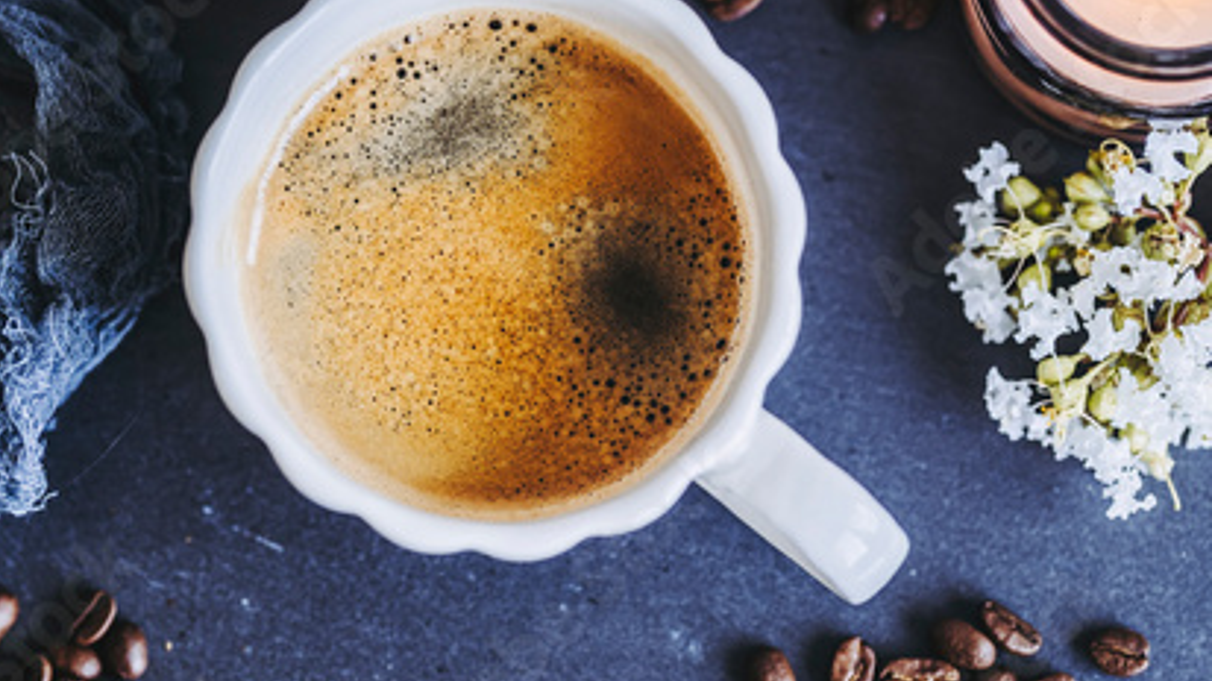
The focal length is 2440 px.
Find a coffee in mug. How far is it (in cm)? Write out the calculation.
Location: (497, 262)
Endpoints: (356, 51), (638, 474)
Size in pixels = √((638 − 356)² + (474 − 51)²) = 508 px
True size ≈ 8.1 cm
Depth = focal length × true size ÷ size in pixels = 2440 × 8.1 ÷ 508 = 38.9 cm
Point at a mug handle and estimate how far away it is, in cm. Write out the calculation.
Location: (811, 512)
Endpoints: (735, 456), (890, 576)
Size in pixels = √((890 − 735)² + (576 − 456)²) = 196 px
True size ≈ 3.0 cm
Depth = focal length × true size ÷ size in pixels = 2440 × 3.0 ÷ 196 = 37.3 cm
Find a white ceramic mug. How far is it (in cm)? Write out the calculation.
Location: (755, 168)
Endpoints: (280, 27), (890, 573)
Size in pixels = √((890 − 280)² + (573 − 27)²) = 819 px
True size ≈ 12.6 cm
Depth = focal length × true size ÷ size in pixels = 2440 × 12.6 ÷ 819 = 37.5 cm
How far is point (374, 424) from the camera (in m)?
0.39
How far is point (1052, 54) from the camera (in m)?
0.38
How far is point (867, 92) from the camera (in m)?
0.41
